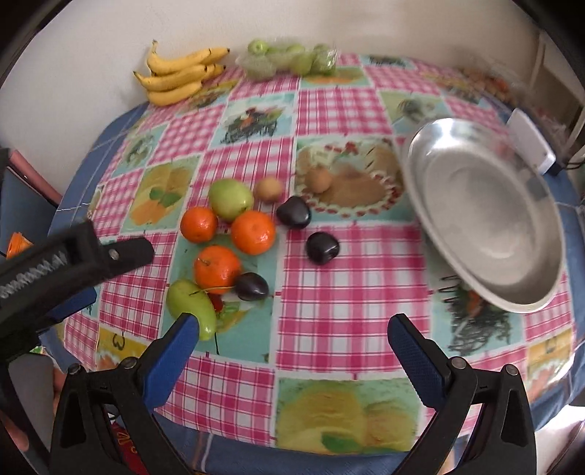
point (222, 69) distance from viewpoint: 0.38 m
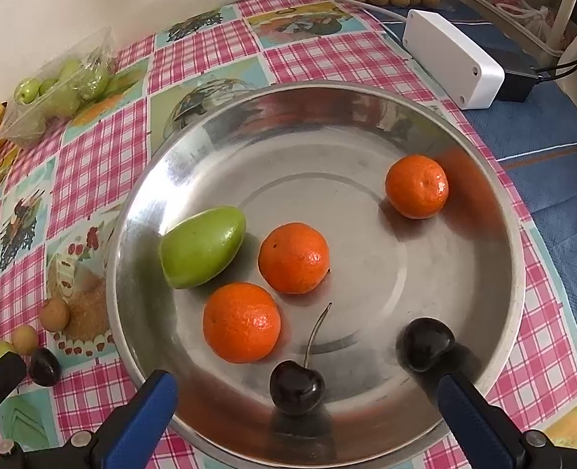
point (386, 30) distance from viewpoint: 0.27 m
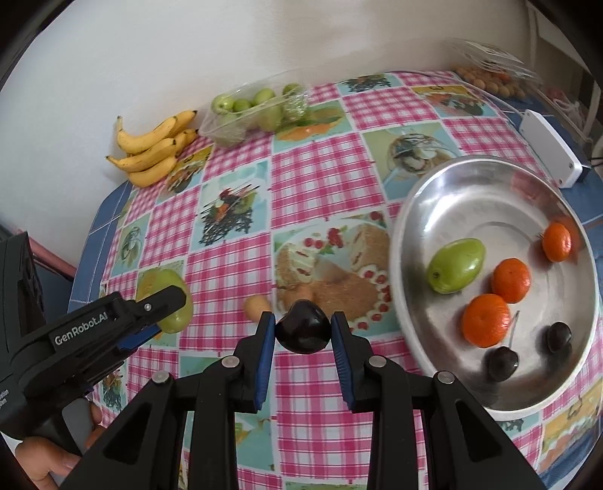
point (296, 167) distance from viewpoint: 0.27 m
